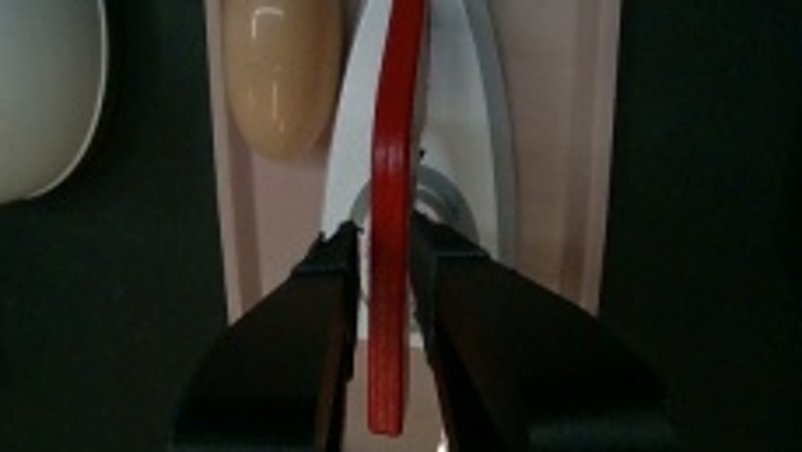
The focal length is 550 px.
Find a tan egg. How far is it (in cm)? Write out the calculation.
Position in the image: (271, 36)
Opposite edges: (225, 49), (341, 49)
Size in the image = 341 - 225 = 116 px
True size ~ 4.3 cm
Distance from the camera = focal length * true size / size in the image = 550 * 4.3 / 116 = 20.4 cm
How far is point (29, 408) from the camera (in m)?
0.310
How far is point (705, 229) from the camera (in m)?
0.205
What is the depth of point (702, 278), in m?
0.208
